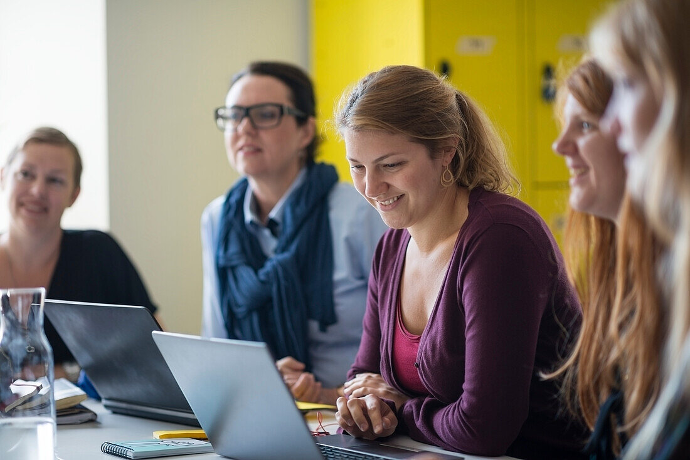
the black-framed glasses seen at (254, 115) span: 142 mm
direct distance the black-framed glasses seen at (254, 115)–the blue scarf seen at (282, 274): 255 mm
